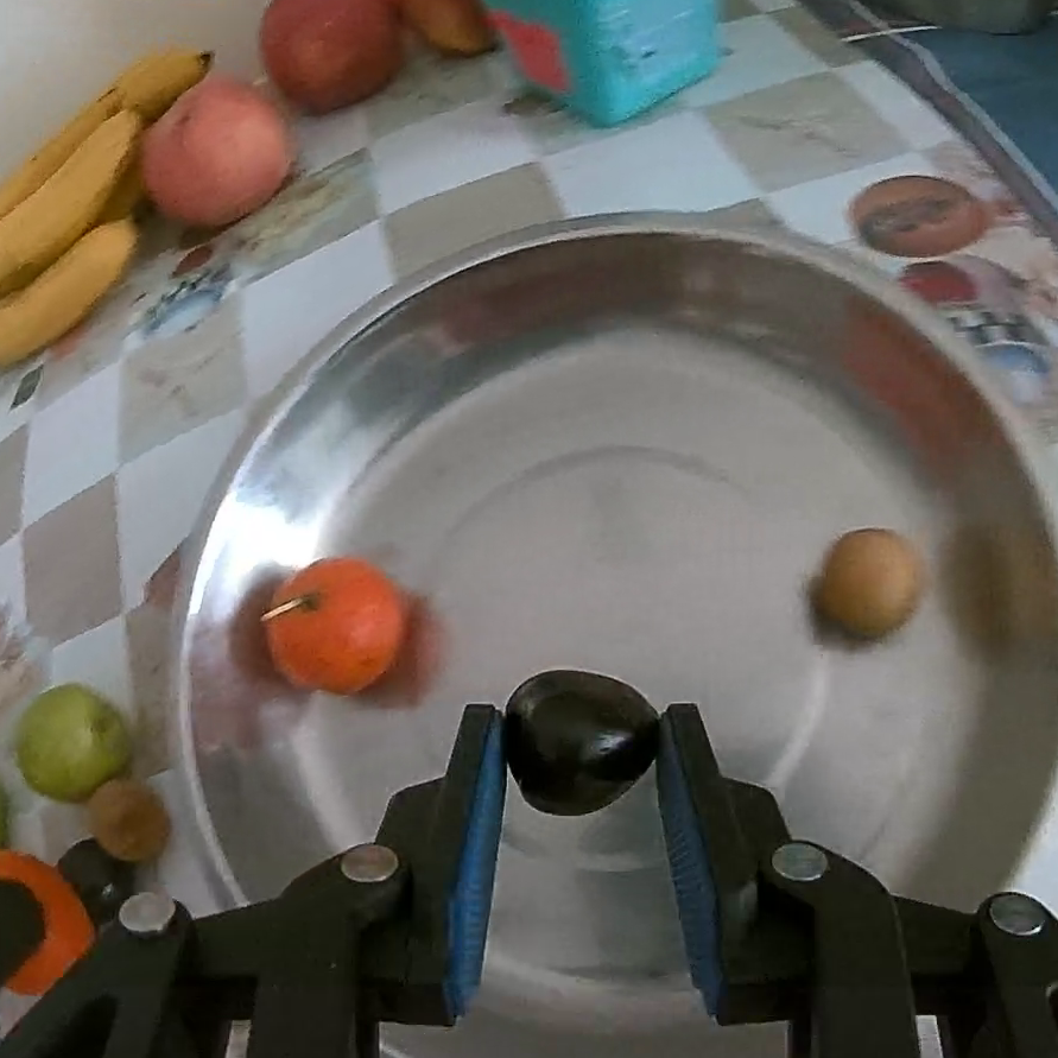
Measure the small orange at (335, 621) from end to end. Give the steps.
Real size ≈ 3.5 cm
Endpoints: (325, 690), (345, 557)
Apparent size = √((345 − 325)² + (690 − 557)²) = 134 px
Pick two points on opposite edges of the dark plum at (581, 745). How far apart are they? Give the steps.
Real size ≈ 2.5 cm
Endpoints: (581, 671), (581, 816)
Apparent size = 816 − 671 = 145 px
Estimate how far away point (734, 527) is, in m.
0.187
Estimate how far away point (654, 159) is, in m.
0.241
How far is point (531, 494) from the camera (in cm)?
20.4
